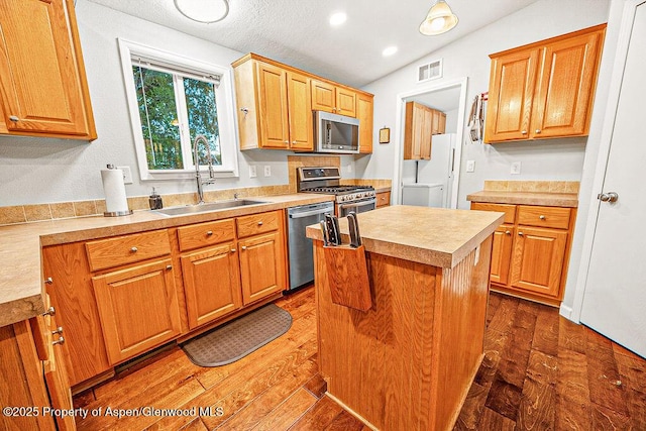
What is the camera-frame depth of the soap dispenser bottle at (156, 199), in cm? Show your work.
Edge pixels: (152, 186), (155, 209)
True size across the view ≈ 17.8 cm
Apparent size = √((155 - 152)² + (209 - 186)²) = 23 px
Focal length ≈ 260 px
Depth = focal length · true size / apparent size = 260 · 17.8 / 23 = 201.2 cm
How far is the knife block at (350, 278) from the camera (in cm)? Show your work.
Edge pixels: (343, 245), (354, 309)
True size across the view ≈ 24.7 cm
Apparent size = √((354 - 343)² + (309 - 245)²) = 65 px
Depth = focal length · true size / apparent size = 260 · 24.7 / 65 = 98.8 cm
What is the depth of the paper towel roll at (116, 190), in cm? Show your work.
Edge pixels: (110, 164), (115, 216)
True size across the view ≈ 34.0 cm
Apparent size = √((115 - 110)² + (216 - 164)²) = 52 px
Depth = focal length · true size / apparent size = 260 · 34.0 / 52 = 170.0 cm
